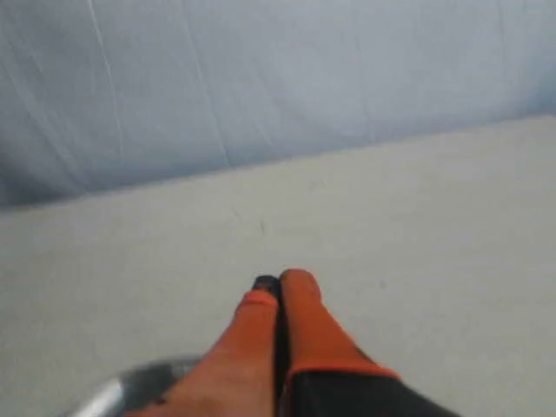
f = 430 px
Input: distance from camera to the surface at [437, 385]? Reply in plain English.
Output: Depth: 31.2 centimeters.
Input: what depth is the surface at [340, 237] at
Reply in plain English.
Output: It's 48.4 centimeters away.
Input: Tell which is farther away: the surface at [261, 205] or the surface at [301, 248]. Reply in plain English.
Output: The surface at [261, 205] is further.
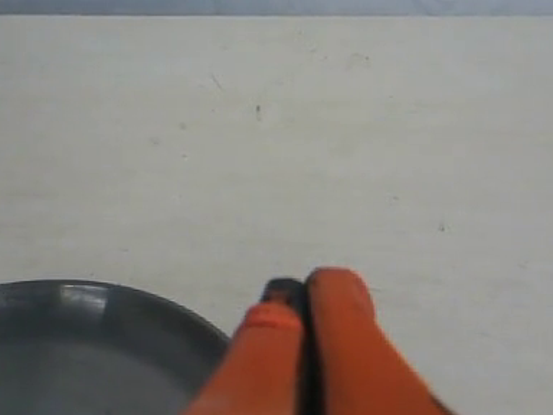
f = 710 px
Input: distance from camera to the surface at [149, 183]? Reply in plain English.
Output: Depth: 45.8 centimeters.
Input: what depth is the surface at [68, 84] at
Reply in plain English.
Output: It's 56.6 centimeters away.
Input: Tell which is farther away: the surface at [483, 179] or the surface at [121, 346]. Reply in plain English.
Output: The surface at [483, 179] is further.
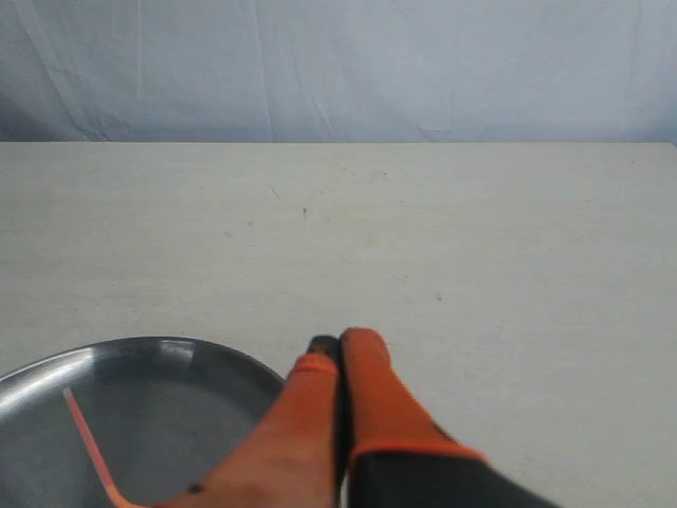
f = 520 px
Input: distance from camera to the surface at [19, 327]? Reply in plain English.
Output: Depth: 39.6 centimeters.
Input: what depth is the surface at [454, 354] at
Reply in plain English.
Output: It's 36.6 centimeters away.
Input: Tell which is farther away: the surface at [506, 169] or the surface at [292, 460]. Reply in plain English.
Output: The surface at [506, 169] is further.
